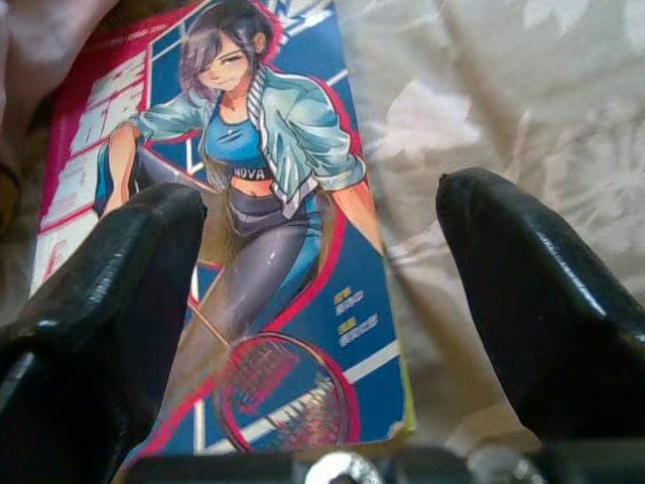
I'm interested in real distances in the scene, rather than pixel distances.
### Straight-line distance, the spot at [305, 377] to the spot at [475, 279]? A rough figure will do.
0.07 m

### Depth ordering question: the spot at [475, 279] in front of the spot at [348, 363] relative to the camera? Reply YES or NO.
YES

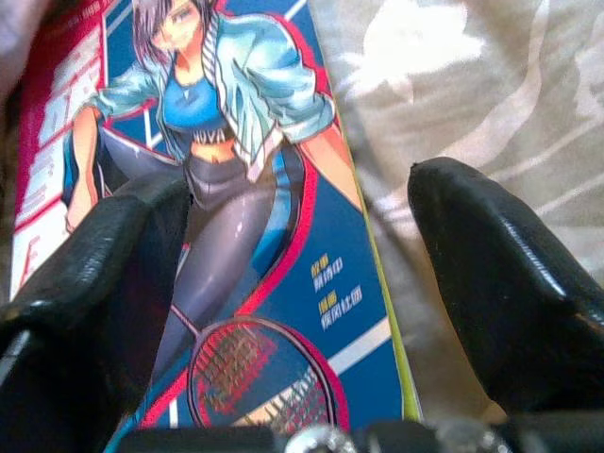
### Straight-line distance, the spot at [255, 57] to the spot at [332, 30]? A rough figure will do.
0.03 m

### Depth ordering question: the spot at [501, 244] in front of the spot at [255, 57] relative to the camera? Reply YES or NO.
YES

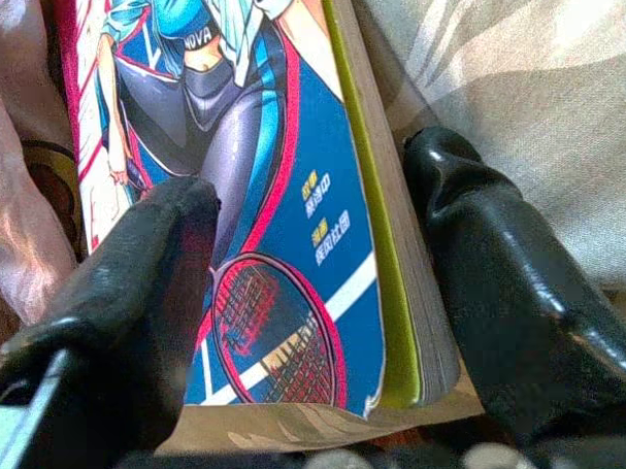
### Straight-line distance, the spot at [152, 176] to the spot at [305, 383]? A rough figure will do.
0.09 m

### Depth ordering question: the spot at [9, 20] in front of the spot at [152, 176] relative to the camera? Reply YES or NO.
NO

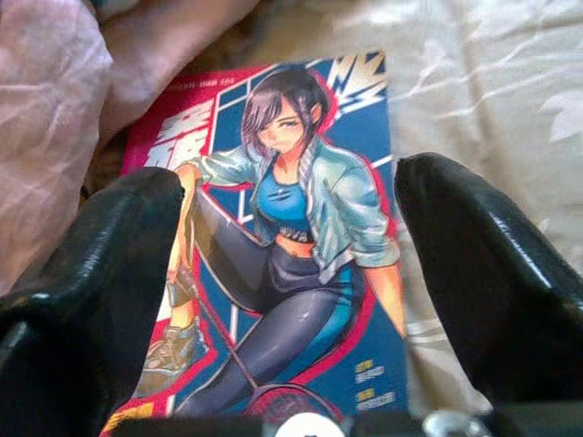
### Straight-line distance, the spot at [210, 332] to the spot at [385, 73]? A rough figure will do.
0.15 m

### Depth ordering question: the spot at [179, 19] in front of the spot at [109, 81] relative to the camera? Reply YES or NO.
NO

